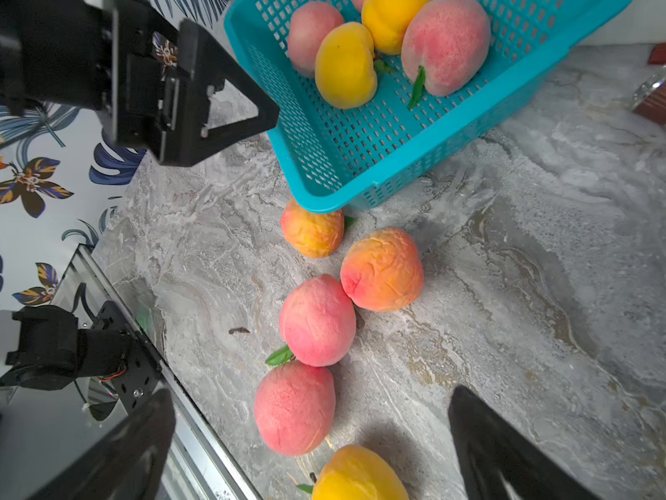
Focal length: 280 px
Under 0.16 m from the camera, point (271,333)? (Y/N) N.
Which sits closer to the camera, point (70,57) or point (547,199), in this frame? Point (70,57).
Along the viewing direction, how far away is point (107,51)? 0.143 m.
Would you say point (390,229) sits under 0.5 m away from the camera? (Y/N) Y.
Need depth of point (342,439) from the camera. 0.276 m.
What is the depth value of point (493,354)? 0.247 m.
